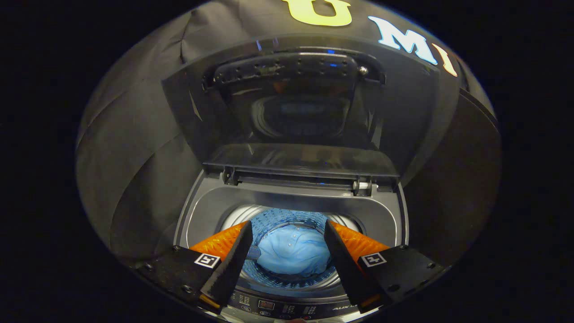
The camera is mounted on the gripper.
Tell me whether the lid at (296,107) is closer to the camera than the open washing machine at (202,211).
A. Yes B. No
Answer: A
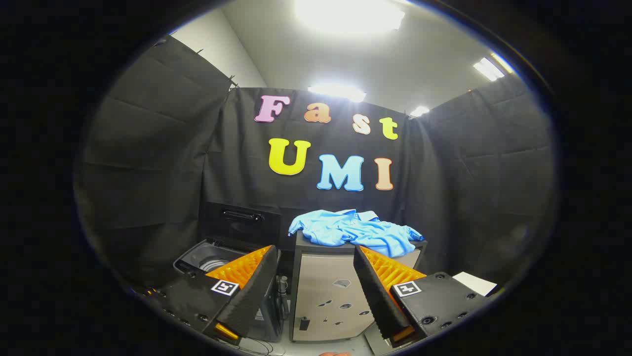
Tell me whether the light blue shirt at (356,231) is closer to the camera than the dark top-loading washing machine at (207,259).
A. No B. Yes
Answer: B
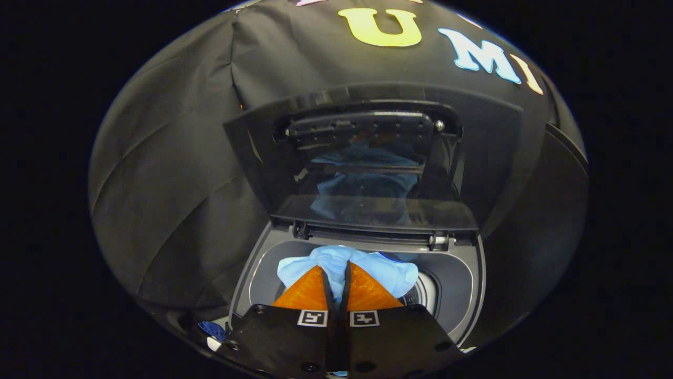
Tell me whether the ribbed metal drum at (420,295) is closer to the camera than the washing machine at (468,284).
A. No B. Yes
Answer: A
